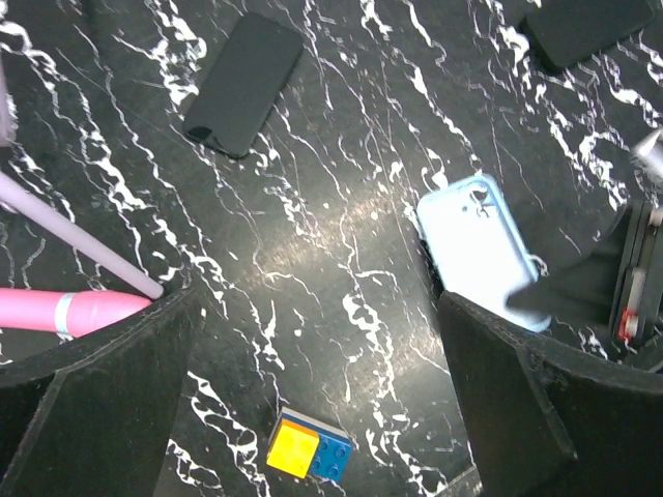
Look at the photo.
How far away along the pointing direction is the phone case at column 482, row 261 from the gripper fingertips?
About 15.7 centimetres.

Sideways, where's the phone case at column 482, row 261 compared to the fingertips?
Right 15.1 centimetres.

